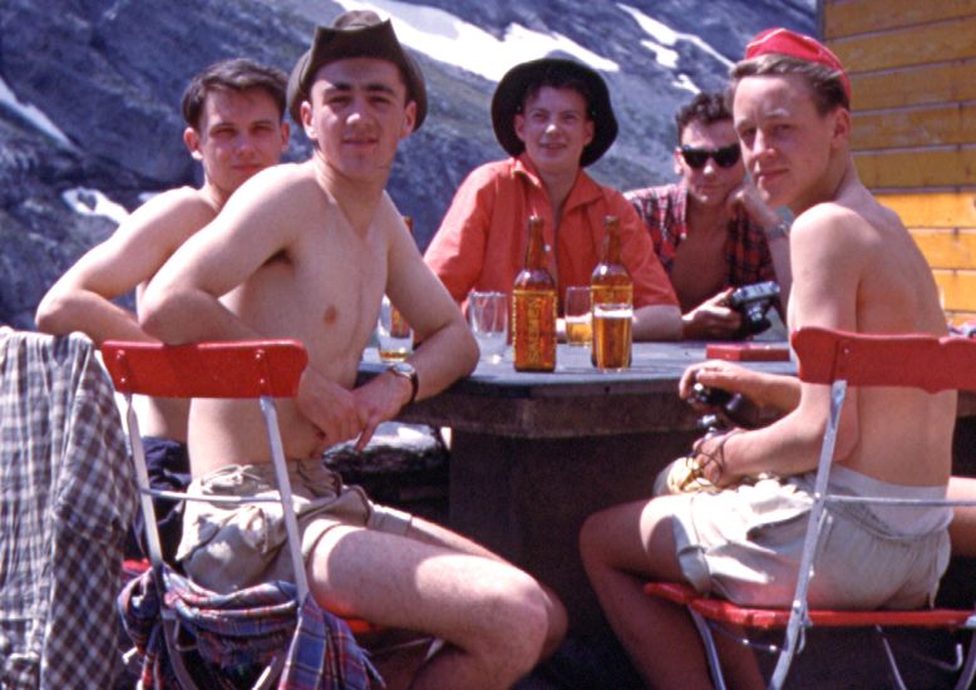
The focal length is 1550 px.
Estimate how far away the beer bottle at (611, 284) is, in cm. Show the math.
Edge pixels: (612, 215), (611, 370)
Actual span ≈ 38.1 cm
Apparent span = √((612 − 611)² + (370 − 215)²) = 155 px
Depth = focal length × actual span ÷ apparent span = 1550 × 38.1 ÷ 155 = 381.0 cm
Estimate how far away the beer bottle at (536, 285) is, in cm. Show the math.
Edge pixels: (534, 215), (533, 373)
Actual span ≈ 35.4 cm
Apparent span = √((534 − 533)² + (373 − 215)²) = 158 px
Depth = focal length × actual span ÷ apparent span = 1550 × 35.4 ÷ 158 = 347.3 cm
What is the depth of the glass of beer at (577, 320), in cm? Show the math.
Edge pixels: (577, 286), (578, 346)
Actual span ≈ 16.9 cm
Apparent span = √((578 − 577)² + (346 − 286)²) = 60 px
Depth = focal length × actual span ÷ apparent span = 1550 × 16.9 ÷ 60 = 436.6 cm
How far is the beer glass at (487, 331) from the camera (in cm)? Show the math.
Edge pixels: (487, 291), (487, 362)
Actual span ≈ 18.3 cm
Apparent span = 362 − 291 = 71 px
Depth = focal length × actual span ÷ apparent span = 1550 × 18.3 ÷ 71 = 399.5 cm
